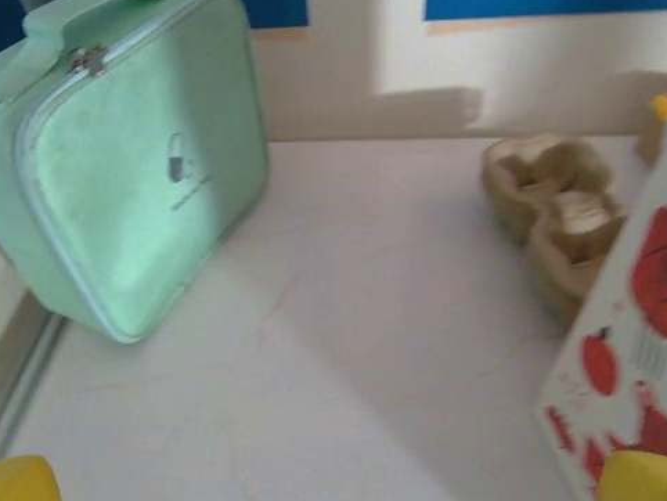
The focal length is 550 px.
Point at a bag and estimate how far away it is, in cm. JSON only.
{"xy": [656, 370], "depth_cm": 25.7}
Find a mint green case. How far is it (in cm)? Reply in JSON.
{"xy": [103, 143], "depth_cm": 36.5}
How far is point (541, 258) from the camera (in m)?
0.429
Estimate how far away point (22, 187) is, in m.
0.334
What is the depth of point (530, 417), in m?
0.406
